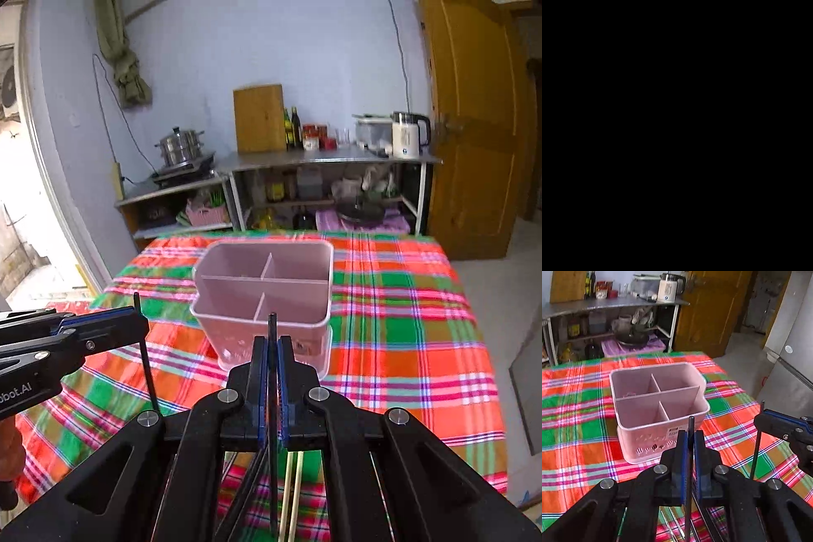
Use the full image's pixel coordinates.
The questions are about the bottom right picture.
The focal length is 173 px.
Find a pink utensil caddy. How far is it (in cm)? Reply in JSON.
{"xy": [638, 435], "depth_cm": 23.6}
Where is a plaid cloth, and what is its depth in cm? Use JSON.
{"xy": [553, 433], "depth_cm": 26.6}
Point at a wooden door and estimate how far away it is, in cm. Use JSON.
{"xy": [716, 278], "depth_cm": 142.0}
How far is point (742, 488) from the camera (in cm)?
6.6
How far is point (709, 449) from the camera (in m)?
0.099
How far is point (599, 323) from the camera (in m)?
1.270
